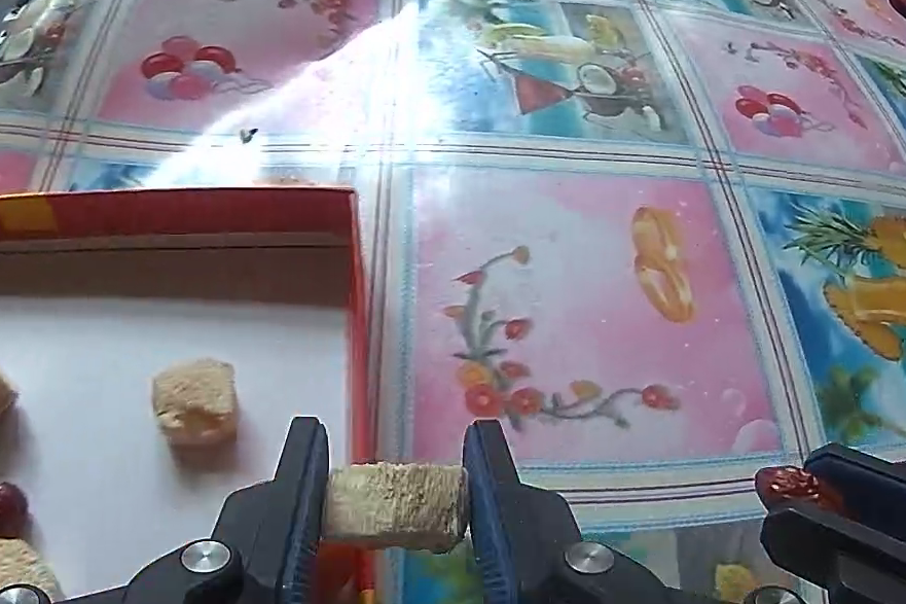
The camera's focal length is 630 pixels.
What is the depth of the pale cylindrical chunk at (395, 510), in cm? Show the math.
Physical size ≈ 1.5 cm
Edge pixels: (394, 547), (398, 463)
Size in pixels = √((398 − 394)² + (547 − 463)²) = 84 px
Distance = focal length × physical size / size in pixels = 630 × 1.5 / 84 = 11.2 cm
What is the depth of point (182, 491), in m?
0.175
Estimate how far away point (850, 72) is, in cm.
31.7
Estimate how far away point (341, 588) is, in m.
0.143
